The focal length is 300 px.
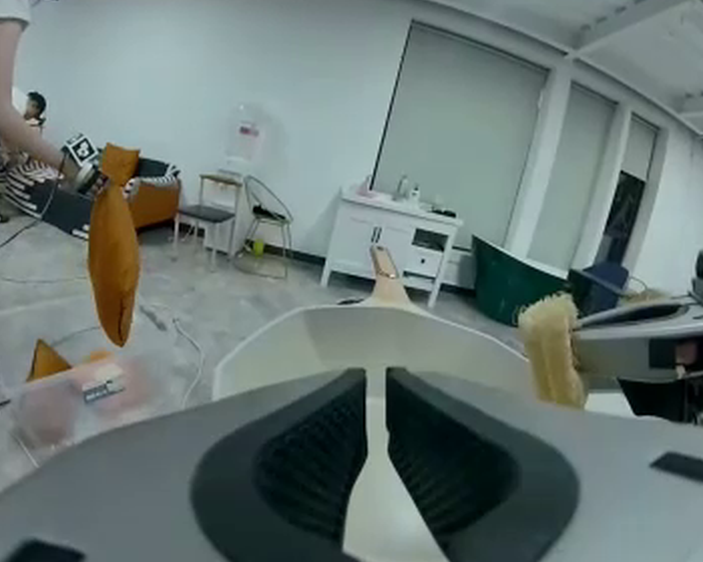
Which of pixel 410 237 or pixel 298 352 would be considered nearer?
pixel 298 352

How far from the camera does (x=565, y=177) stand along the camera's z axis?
262.8 cm

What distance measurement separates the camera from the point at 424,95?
2423mm

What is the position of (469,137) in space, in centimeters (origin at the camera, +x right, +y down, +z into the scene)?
(113.2, -135.6, 255.5)

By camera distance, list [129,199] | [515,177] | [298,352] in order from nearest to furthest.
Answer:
[298,352], [129,199], [515,177]

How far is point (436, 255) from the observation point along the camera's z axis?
240.7 centimetres

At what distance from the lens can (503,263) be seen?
2.277m

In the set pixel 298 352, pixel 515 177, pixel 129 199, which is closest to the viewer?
pixel 298 352

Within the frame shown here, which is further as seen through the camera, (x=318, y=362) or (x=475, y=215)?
(x=475, y=215)

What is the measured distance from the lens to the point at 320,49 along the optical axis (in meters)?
2.224

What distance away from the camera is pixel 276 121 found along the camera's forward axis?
2450mm

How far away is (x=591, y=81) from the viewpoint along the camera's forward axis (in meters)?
2.176

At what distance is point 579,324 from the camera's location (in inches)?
7.35

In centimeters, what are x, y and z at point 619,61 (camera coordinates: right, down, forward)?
(268.4, -207.0, 184.7)

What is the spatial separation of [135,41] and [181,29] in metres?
0.552

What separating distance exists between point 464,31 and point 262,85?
2006mm

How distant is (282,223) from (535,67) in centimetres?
296.5

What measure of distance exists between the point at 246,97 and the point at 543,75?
300.6cm

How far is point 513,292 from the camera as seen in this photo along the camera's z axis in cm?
226.2

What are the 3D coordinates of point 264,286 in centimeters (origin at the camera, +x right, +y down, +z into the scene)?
(-64.6, 4.6, 223.1)

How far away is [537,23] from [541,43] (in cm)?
28.1

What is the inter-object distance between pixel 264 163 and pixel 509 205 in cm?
245.3

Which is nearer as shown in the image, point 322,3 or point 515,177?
point 322,3
